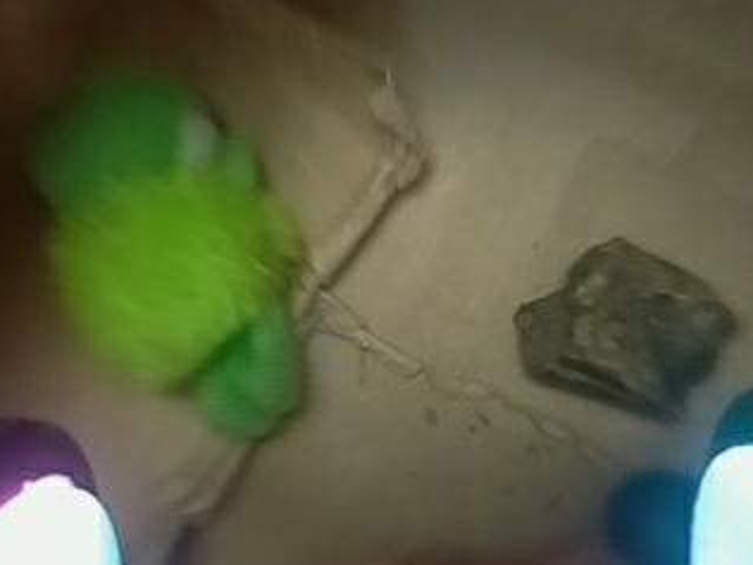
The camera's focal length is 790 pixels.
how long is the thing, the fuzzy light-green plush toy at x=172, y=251 6.8 centimetres.
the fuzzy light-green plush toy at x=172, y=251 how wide 4.3 centimetres.
